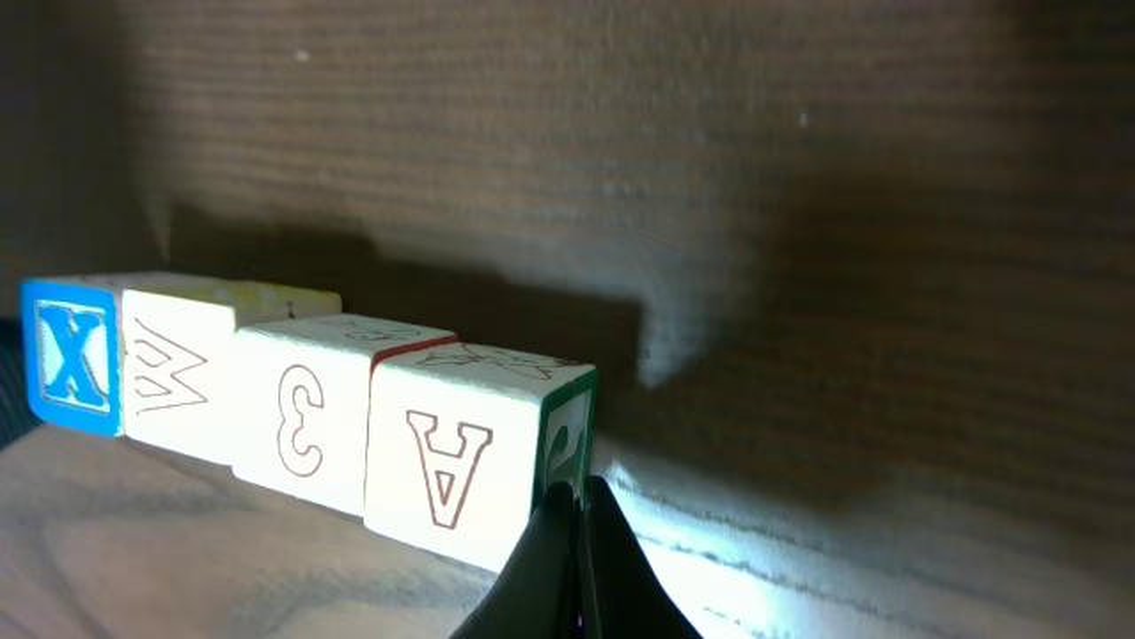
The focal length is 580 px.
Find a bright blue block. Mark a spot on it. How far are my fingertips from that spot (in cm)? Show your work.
Where the fingertips would meet: pixel (561, 528), depth: about 9.5 cm
Bright blue block: pixel (68, 311), depth: about 11.7 cm
Ahead = object depth - fingertip depth = 11.7 - 9.5 = 2.2 cm
Right of the fingertips: about -10.1 cm
Down from the fingertips: about -3.6 cm
Distance = sqrt(ahead^2 + right^2 + down^2) = sqrt(2.2^2 + (-10.1)^2 + (-3.6)^2) = 10.9 cm
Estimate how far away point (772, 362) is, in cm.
10.0
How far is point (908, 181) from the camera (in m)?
0.089
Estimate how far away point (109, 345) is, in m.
0.113
